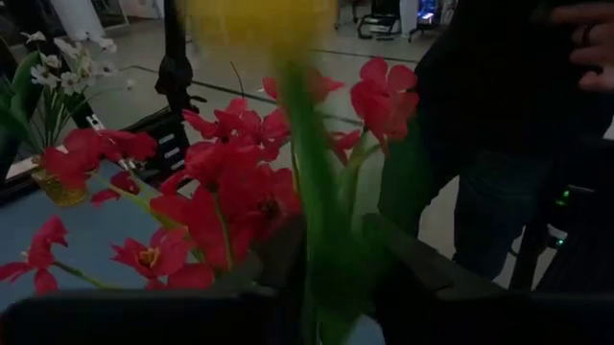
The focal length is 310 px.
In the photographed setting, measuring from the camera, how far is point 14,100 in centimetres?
46.7

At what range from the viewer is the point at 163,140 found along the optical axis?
0.861 m

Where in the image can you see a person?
[499,144]

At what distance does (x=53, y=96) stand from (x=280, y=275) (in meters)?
0.645

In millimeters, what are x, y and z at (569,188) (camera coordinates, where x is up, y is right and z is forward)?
(-16, 317, 374)

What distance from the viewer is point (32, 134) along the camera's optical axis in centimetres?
57.1

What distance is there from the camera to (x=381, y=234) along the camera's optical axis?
0.088 m

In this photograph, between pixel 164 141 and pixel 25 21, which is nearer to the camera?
pixel 25 21

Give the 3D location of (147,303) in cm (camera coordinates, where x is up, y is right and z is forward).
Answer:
(-1.4, -1.8, 3.4)

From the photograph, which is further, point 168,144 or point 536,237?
point 168,144

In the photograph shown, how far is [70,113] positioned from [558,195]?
789 mm

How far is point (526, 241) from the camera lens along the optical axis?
435 millimetres

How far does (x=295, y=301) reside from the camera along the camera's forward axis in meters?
0.074

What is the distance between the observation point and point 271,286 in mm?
59

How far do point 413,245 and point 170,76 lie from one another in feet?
2.958

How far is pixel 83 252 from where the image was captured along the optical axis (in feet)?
1.674

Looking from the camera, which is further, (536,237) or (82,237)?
(82,237)

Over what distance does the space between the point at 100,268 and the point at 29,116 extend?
279 mm
